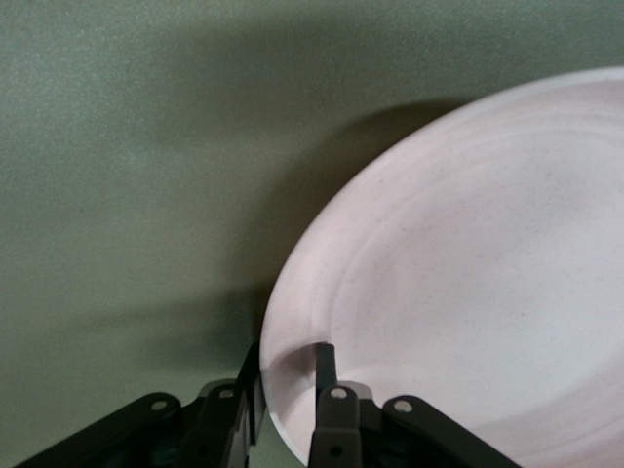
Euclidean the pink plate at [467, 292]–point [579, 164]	6 centimetres
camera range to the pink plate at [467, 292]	15 centimetres
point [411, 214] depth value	13 centimetres
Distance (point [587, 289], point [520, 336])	3 centimetres
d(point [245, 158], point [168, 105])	3 centimetres
